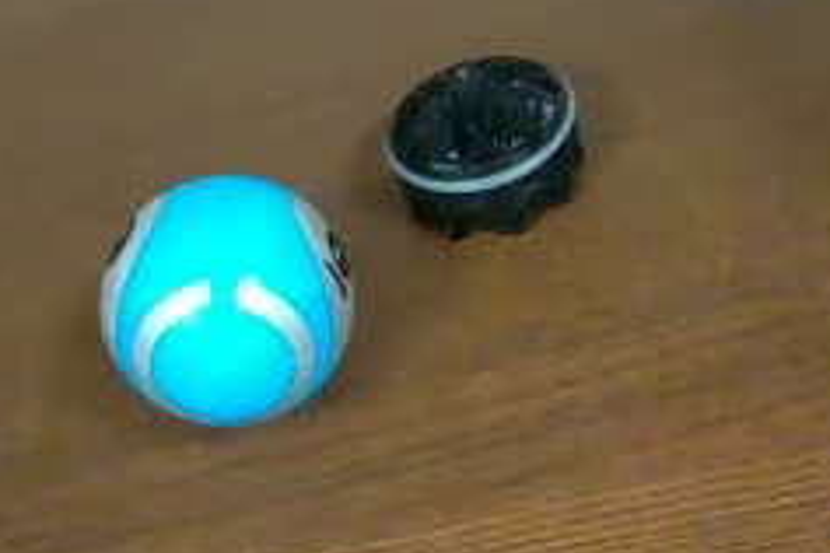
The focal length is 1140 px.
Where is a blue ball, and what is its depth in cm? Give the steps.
Pixel: (225, 306)
Edge pixels: (227, 176), (227, 425)
Span in pixels = 425 − 176 = 249 px
True span ≈ 5.7 cm
Distance = focal length × true span ÷ span in pixels = 1140 × 5.7 ÷ 249 = 26.1 cm
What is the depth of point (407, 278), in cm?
30.5
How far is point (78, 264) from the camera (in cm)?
35.6
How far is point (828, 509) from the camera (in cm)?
22.2
